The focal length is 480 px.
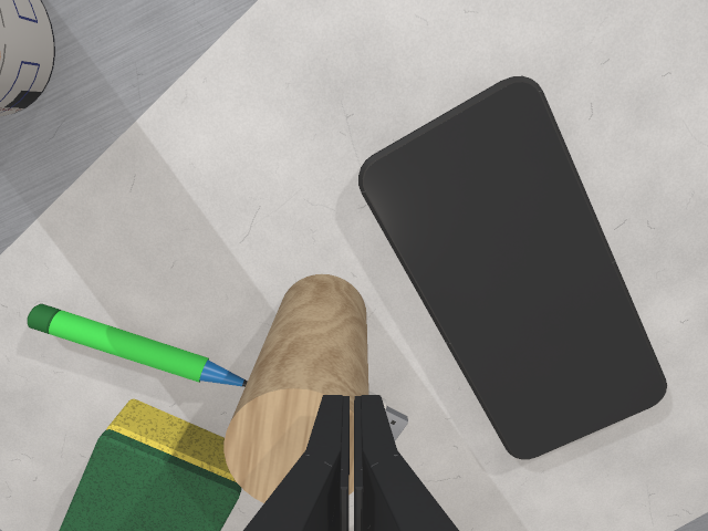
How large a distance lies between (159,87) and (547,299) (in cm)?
16.2

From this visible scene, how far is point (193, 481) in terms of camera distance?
0.187 meters

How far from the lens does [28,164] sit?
0.586ft

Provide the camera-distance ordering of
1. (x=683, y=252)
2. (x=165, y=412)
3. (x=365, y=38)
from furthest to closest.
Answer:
(x=165, y=412) → (x=683, y=252) → (x=365, y=38)

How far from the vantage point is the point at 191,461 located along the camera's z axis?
19.2 cm

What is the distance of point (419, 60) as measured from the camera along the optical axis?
16.6cm

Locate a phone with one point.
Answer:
(514, 269)

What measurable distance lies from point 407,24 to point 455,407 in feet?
0.500

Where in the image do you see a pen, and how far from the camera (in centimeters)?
(128, 345), 19.0 centimeters

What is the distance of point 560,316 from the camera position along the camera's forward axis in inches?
7.27

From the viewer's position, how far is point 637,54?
164mm

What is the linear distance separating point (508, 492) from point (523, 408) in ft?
0.168

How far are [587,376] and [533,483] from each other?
62 millimetres

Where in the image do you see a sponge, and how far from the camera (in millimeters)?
(154, 477), 186 millimeters

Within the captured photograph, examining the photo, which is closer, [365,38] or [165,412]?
[365,38]

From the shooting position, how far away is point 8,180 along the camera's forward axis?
0.181 m

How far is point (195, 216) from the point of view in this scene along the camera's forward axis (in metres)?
0.183

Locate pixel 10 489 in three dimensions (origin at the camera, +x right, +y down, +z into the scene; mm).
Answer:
(-161, 105, 224)

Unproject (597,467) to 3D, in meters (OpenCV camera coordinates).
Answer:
(0.110, 0.091, 0.215)

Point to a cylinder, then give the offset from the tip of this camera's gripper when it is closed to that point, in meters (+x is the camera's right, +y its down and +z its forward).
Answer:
(297, 381), offset (-0.013, -0.012, 0.004)

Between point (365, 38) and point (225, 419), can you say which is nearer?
point (365, 38)
